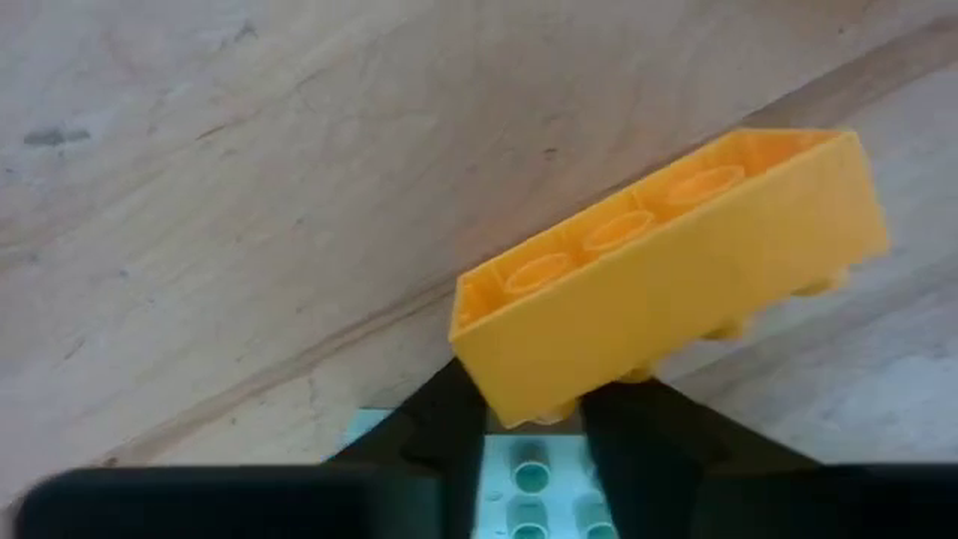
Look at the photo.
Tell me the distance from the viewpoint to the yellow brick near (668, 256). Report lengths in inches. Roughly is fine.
Approx. 3 in.
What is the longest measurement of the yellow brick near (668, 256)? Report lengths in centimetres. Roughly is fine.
Approx. 6 cm.
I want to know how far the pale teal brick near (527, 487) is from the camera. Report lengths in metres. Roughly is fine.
Approx. 0.11 m.
